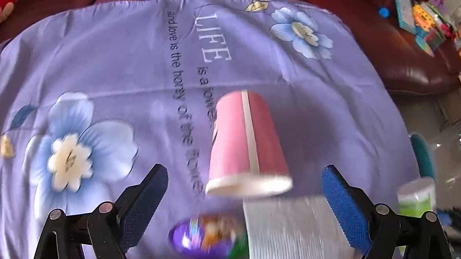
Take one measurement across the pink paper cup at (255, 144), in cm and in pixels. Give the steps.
Actual size ≈ 5.8 cm
Endpoints: (213, 141), (281, 147)
Size in the image = √((281 − 213)² + (147 − 141)²) = 68 px
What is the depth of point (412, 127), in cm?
113.0
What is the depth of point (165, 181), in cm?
10.4
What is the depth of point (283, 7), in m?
0.37
